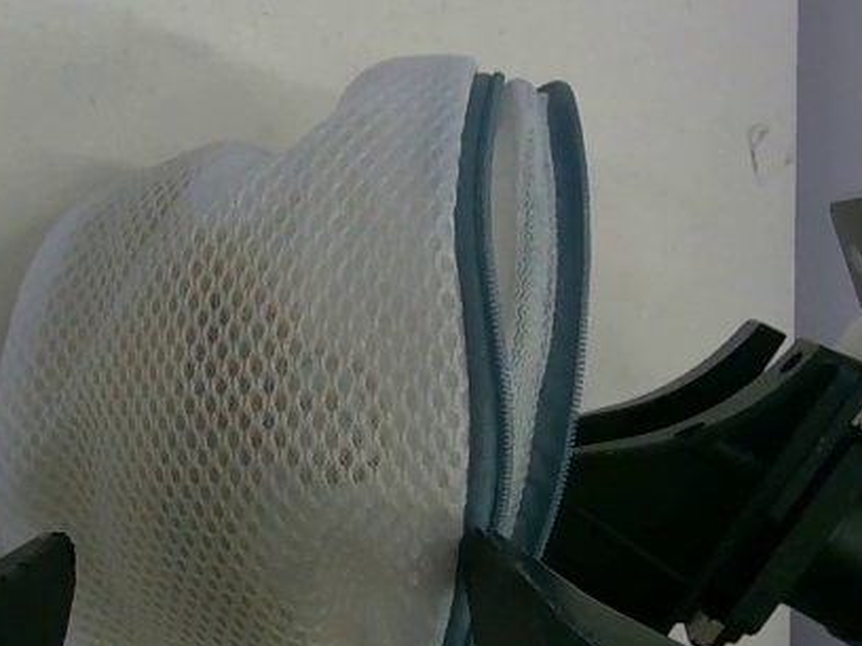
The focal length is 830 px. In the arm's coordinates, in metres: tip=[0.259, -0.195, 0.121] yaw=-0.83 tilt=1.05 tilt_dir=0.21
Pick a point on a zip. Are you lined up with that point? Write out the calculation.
Zip: at (493, 427)
Where the gripper would land, going straight down: (251, 540)
Error right in the image ≈ 0.027 m
Error up in the image ≈ 0.022 m
Image right, in the arm's axes = (cos(yaw), sin(yaw)) = (cos(-0.83), sin(-0.83)) = (0.675, -0.738)
Image up, in the arm's axes = (-sin(yaw), cos(yaw)) = (0.738, 0.675)
Move = error right × image right + error up × image up = 0.027 × (0.675, -0.738) + 0.022 × (0.738, 0.675) = (0.034, -0.005) m
New position = tip + move = (0.259, -0.195) + (0.034, -0.005) = (0.293, -0.200) m
Distance to move = √(0.034² + (-0.005)²) = 0.034 m
Lined up (within 0.02 m)? 0.034 ≥ 0.02, so no
